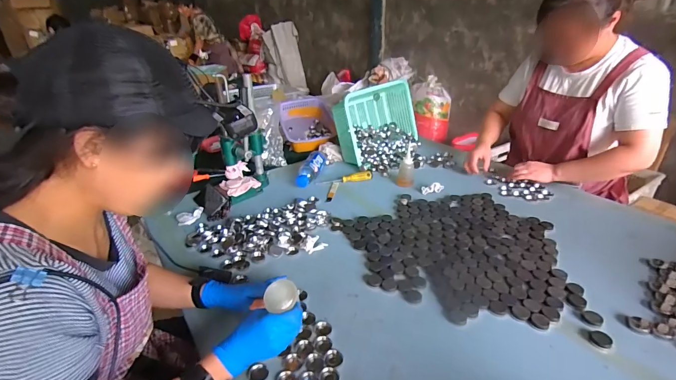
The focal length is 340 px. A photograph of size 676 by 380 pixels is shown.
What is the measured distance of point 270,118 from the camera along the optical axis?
1.282 metres

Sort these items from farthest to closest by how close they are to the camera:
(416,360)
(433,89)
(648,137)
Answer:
(433,89) → (648,137) → (416,360)

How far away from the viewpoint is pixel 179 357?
67.9 centimetres

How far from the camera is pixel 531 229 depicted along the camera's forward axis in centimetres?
94.7

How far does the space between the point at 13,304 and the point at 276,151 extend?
1.062 m

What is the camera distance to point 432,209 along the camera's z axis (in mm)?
1041

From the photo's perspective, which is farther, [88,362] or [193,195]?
[193,195]

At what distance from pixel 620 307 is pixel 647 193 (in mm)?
1459

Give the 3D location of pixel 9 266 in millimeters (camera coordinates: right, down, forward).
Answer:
(-344, 80, 353)

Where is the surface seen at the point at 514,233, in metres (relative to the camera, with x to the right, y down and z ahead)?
(0.476, 0.117, 0.931)

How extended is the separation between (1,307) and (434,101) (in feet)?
8.760

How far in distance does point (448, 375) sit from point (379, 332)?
0.455 feet

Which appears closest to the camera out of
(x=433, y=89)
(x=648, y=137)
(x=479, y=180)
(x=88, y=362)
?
(x=88, y=362)

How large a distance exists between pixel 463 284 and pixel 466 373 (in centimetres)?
21.7

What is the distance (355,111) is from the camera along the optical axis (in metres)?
1.427

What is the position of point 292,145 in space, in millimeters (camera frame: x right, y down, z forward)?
(-203, -199, 1511)

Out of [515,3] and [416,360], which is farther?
[515,3]

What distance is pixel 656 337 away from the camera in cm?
64.4

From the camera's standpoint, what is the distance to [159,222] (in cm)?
102.5

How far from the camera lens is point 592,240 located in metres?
0.907

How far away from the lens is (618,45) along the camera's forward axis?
1.032 metres

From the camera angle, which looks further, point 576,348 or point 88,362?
point 576,348

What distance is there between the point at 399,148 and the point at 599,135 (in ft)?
2.202
